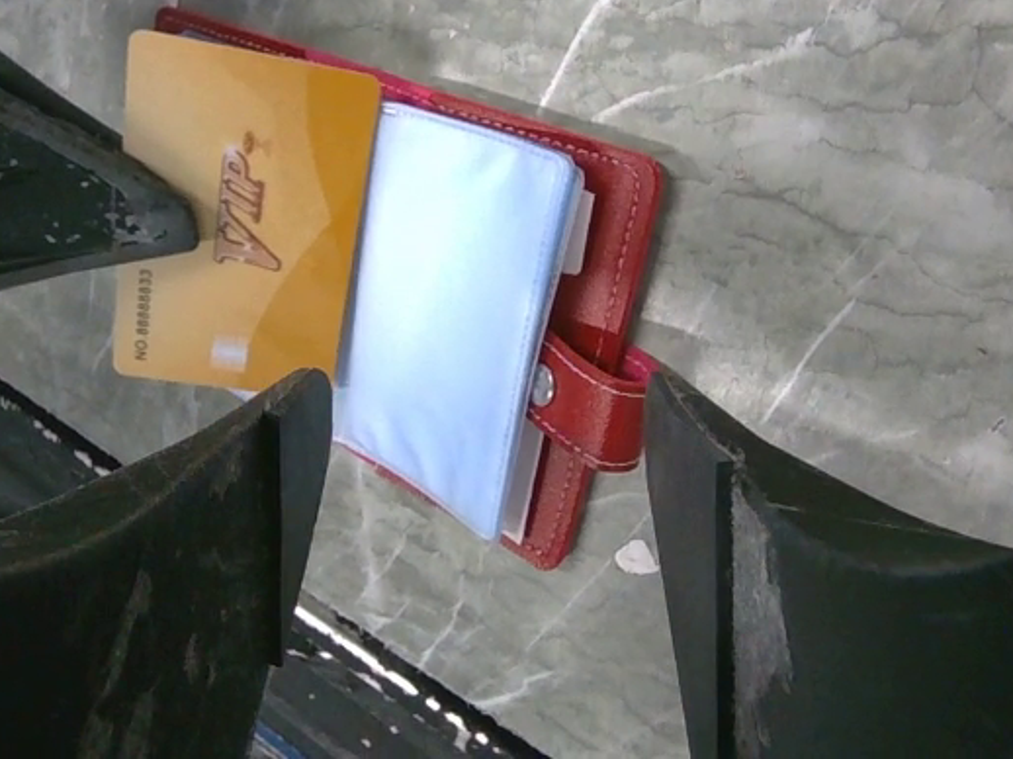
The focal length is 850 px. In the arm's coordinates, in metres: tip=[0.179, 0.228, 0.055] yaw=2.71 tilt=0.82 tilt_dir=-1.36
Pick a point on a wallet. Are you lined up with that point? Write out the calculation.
Wallet: at (591, 368)
Spot straight below the gripper: (595, 333)
Offset right in the image ≈ 0.003 m
Offset up in the image ≈ -0.005 m
Image right, in the arm's axes = (cos(yaw), sin(yaw)) = (cos(2.71), sin(2.71)) = (-0.908, 0.418)
Image up, in the arm's axes = (-sin(yaw), cos(yaw)) = (-0.418, -0.908)
Move = offset right × image right + offset up × image up = 0.003 × (-0.908, 0.418) + (-0.005) × (-0.418, -0.908) = (-0.001, 0.006) m
Goal = tip + move = (0.179, 0.228) + (-0.001, 0.006) = (0.178, 0.234) m
Length of the move = √((-0.001)² + 0.006²) = 0.006 m
Lined up (within 0.02 m)? 0.006 < 0.02, so yes
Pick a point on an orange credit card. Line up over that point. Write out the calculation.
Orange credit card: at (251, 124)
Spot straight below the gripper: (595, 333)
Offset right in the image ≈ -0.075 m
Offset up in the image ≈ 0.044 m
Image right, in the arm's axes = (cos(yaw), sin(yaw)) = (cos(2.71), sin(2.71)) = (-0.908, 0.418)
Image up, in the arm's axes = (-sin(yaw), cos(yaw)) = (-0.418, -0.908)
Move = offset right × image right + offset up × image up = -0.075 × (-0.908, 0.418) + 0.044 × (-0.418, -0.908) = (0.050, -0.071) m
Goal = tip + move = (0.179, 0.228) + (0.050, -0.071) = (0.229, 0.157) m
Length of the move = √(0.050² + (-0.071)²) = 0.087 m
Lined up to begin with (within 0.02 m)? 0.087 ≥ 0.02, so no
